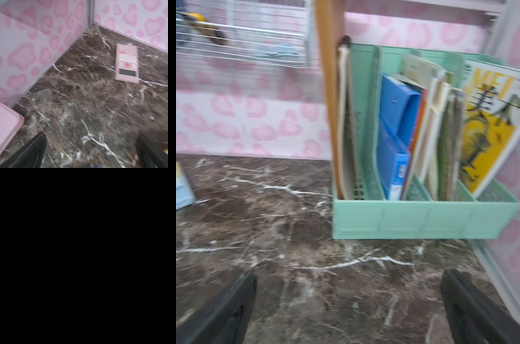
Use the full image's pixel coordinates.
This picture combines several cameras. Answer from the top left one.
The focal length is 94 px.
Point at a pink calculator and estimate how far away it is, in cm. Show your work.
Position in the image: (126, 64)
Edge pixels: (115, 62), (138, 64)
Apparent span = √((138 - 115)² + (64 - 62)²) = 23 px
Actual span ≈ 8.8 cm
Distance = focal length × actual span / apparent span = 94 × 8.8 / 23 = 36.0 cm
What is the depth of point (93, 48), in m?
0.413
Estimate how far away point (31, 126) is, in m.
0.263
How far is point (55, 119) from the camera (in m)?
0.272
